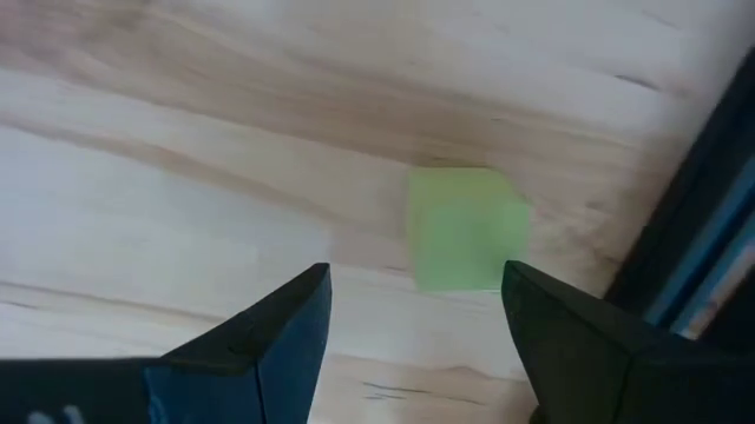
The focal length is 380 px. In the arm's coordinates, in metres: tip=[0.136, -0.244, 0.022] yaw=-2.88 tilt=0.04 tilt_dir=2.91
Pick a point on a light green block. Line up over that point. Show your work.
Light green block: pixel (467, 225)
Spot straight below the gripper: (417, 280)
Offset right in the picture ≈ 0.012 m
Offset up in the picture ≈ 0.018 m
Picture right, in the arm's axes = (cos(yaw), sin(yaw)) = (cos(-2.88), sin(-2.88)) = (-0.966, -0.259)
Picture up, in the arm's axes = (-sin(yaw), cos(yaw)) = (0.259, -0.966)
Move = offset right · picture right + offset up · picture up = 0.012 · (-0.966, -0.259) + 0.018 · (0.259, -0.966) = (-0.007, -0.020) m
Goal = tip + move = (0.136, -0.244) + (-0.007, -0.020) = (0.129, -0.264) m
Distance to move = √((-0.007)² + (-0.020)²) = 0.021 m
Lined up before the move (within 0.02 m)? 0.021 ≥ 0.02, so no
